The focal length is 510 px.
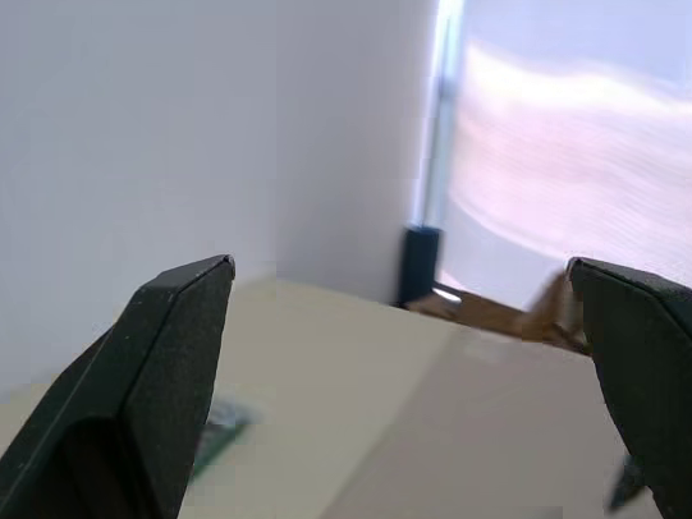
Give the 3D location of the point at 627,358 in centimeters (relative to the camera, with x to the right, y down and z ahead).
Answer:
(4.6, 1.6, 8.2)

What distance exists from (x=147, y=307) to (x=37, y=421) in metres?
0.020

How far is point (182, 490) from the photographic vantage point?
0.078 metres

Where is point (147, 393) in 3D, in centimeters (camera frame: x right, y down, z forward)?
(-2.5, 1.7, 6.5)

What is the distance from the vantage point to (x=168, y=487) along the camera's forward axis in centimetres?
7.2

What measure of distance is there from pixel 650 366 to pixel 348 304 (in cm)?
81.6

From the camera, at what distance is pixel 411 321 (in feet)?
2.791

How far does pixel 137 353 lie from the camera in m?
0.067

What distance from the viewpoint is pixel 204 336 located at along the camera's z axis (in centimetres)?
8.8

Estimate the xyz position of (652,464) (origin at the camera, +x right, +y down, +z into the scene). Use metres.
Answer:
(0.047, 0.031, 0.077)

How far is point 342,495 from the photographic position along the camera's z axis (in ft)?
1.539

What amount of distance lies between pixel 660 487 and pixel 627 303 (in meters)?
0.028

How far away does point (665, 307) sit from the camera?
0.240 ft

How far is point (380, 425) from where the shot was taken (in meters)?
0.572

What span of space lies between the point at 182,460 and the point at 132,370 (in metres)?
0.021

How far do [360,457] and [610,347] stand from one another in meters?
0.471

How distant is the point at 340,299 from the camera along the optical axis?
2.963 feet

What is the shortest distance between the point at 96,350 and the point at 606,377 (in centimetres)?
8.3
